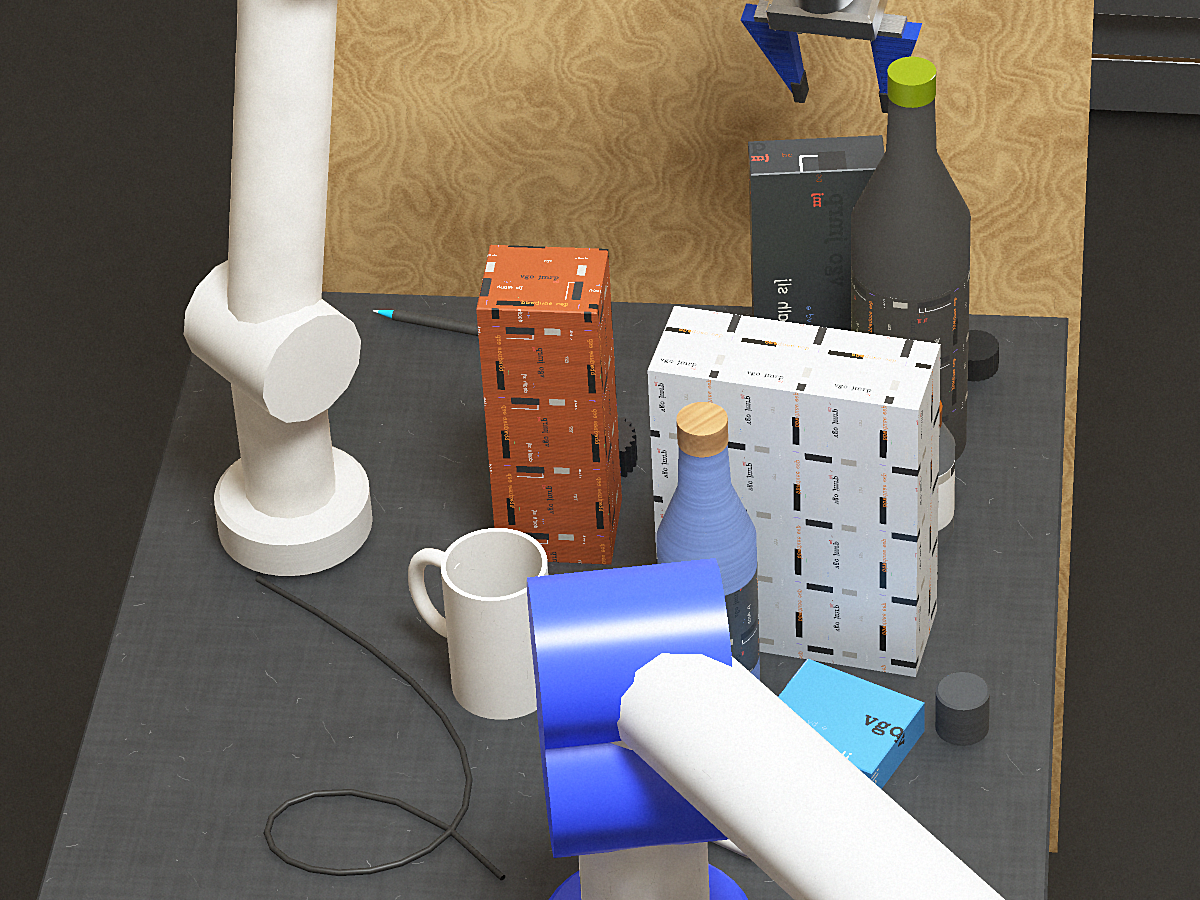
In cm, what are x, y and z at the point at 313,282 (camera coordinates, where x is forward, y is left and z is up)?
(253.8, 17.7, 10.4)

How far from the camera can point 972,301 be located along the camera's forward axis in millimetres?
3213

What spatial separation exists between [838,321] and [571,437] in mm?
262

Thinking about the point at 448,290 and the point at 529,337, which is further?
the point at 448,290

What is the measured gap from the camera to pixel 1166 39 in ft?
14.100

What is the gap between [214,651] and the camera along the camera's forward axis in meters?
2.603

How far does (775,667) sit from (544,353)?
9.67 inches

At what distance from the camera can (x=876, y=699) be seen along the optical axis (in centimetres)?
250.8

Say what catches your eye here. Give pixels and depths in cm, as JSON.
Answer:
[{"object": "pen", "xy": [430, 321], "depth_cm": 283.1}]

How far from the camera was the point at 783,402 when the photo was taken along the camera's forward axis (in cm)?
243.8

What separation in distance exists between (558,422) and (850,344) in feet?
0.701

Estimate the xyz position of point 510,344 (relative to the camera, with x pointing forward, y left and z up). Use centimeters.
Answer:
(253.3, 5.5, 6.5)

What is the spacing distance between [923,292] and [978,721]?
0.283 metres

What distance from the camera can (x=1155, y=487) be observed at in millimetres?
3968

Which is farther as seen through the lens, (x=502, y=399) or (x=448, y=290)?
(x=448, y=290)

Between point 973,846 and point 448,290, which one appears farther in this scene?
point 448,290

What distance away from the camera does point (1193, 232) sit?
13.976 feet

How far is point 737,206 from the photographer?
3.176 meters
